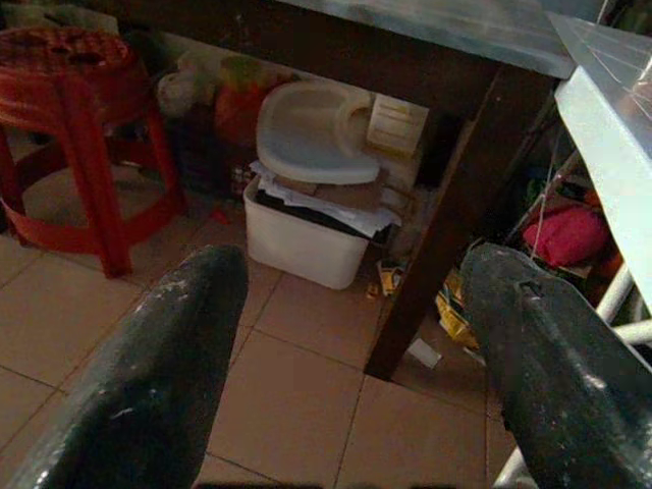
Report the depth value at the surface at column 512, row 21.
The depth is 0.505 m.

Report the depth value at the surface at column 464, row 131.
The depth is 0.546 m.

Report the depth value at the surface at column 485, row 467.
The depth is 0.796 m.

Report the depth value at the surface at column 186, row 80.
The depth is 1.089 m.

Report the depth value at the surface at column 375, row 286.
The depth is 1.076 m.

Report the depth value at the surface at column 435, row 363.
The depth is 0.938 m.

